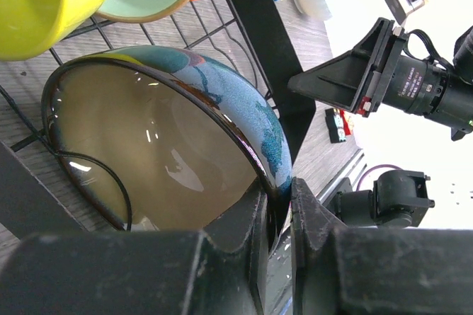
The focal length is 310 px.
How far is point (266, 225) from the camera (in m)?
0.116
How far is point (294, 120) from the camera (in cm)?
36.4
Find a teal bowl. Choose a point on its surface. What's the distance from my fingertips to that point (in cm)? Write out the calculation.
Where the fingertips would meet: pixel (277, 183), depth ≈ 14.9 cm
Teal bowl: pixel (151, 109), depth ≈ 15.6 cm
Ahead = object depth - fingertip depth = 15.6 - 14.9 = 0.7 cm
Right of the fingertips ≈ -6.5 cm
Down from the fingertips ≈ -3.7 cm
Distance = √(ahead² + right² + down²) = √(0.7² + (-6.5)² + (-3.7)²) = 7.5 cm
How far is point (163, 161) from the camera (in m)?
0.177
